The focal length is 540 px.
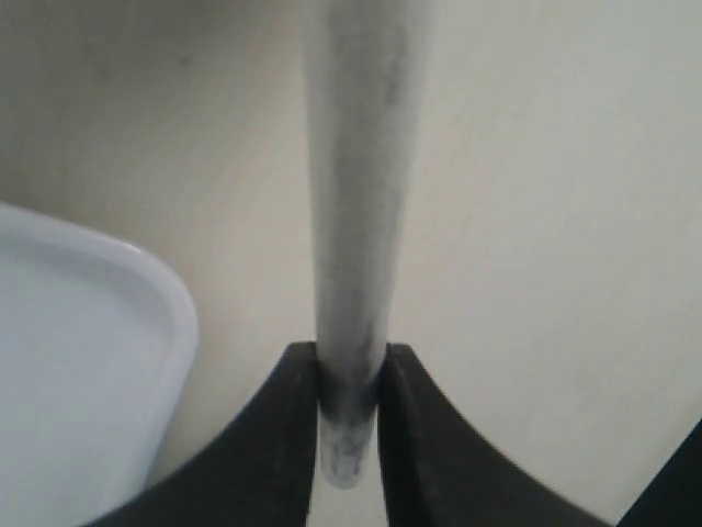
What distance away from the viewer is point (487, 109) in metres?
0.154

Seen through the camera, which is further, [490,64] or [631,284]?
[631,284]

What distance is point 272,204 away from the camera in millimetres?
153

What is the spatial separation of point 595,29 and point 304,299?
4.46 inches

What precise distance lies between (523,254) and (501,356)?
0.129ft

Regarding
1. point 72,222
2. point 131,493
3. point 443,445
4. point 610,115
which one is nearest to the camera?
point 443,445

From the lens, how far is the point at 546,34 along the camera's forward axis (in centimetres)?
14.9

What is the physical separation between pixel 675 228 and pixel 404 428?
14.4cm

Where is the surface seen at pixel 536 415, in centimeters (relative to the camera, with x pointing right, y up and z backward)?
(7.1, -6.6, -20.4)

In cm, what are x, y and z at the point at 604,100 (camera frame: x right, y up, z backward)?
(7.5, 4.1, -16.0)

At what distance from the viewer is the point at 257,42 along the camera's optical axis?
13.5 cm

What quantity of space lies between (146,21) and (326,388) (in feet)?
0.310

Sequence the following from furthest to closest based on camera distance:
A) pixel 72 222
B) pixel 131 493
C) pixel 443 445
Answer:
pixel 131 493 → pixel 72 222 → pixel 443 445

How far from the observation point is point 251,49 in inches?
5.35

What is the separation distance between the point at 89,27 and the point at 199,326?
0.280ft

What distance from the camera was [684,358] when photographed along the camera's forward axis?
207 millimetres

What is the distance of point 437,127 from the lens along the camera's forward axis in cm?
15.3

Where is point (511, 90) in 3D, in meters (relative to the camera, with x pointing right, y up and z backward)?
(0.046, 0.042, -0.153)

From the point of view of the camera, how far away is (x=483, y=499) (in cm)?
6.5

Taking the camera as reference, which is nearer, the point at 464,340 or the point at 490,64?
the point at 490,64

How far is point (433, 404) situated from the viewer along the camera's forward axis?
9.0 centimetres

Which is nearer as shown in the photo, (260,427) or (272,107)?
(260,427)

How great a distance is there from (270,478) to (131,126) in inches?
4.01
